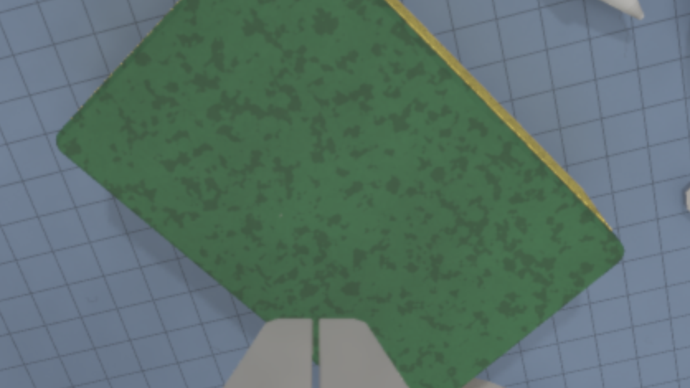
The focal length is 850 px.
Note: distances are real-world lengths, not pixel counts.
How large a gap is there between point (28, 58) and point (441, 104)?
0.278ft

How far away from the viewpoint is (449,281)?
0.521ft

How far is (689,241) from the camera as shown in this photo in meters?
0.188

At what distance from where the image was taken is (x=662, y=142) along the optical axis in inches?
7.04

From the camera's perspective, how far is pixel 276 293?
0.159 meters

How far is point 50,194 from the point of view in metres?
0.181

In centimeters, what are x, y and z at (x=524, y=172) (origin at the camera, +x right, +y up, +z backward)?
(3.2, 0.4, -15.0)

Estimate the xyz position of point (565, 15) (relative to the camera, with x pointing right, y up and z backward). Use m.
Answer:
(0.044, 0.035, -0.168)

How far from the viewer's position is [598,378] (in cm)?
20.2

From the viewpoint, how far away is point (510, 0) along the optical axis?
6.55 inches

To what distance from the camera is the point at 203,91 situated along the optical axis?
0.471ft
